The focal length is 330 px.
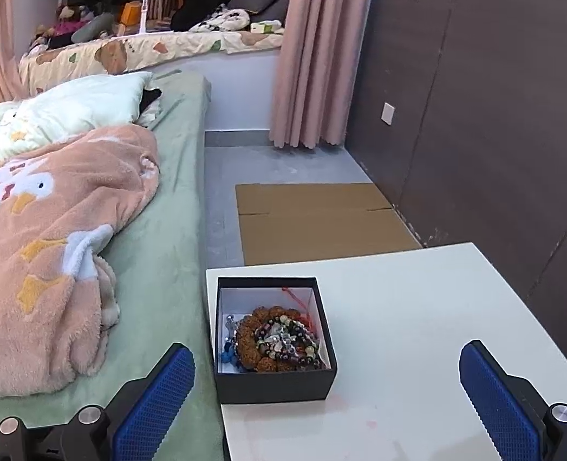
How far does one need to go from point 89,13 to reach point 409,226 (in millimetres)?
2643

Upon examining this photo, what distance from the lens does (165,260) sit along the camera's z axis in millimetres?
447

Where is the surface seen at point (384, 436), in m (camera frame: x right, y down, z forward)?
(0.092, 0.196, 0.263)

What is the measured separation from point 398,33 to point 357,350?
1469mm

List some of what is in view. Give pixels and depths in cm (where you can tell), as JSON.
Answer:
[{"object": "bed", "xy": [152, 284], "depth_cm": 40.7}, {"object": "white table", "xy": [405, 338], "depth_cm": 36.2}, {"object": "pink blanket", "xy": [11, 252]}, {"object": "black open box", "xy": [274, 384], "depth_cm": 26.6}, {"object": "dark wall panel", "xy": [541, 122], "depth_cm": 65.3}]

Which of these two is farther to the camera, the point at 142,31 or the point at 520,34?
the point at 142,31

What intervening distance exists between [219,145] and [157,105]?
0.953 m

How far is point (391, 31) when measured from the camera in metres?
1.331

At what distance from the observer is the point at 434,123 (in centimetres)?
112.4

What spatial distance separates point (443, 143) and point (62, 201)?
1.153 meters

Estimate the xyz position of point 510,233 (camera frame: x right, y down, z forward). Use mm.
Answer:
(649, 0, 800)

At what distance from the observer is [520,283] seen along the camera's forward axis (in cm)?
75.8

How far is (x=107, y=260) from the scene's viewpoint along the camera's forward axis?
1.422 feet

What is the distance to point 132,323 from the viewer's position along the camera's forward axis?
35.3cm

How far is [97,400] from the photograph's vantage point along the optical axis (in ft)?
0.881

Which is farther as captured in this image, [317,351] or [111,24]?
[111,24]

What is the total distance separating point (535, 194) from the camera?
0.699 meters
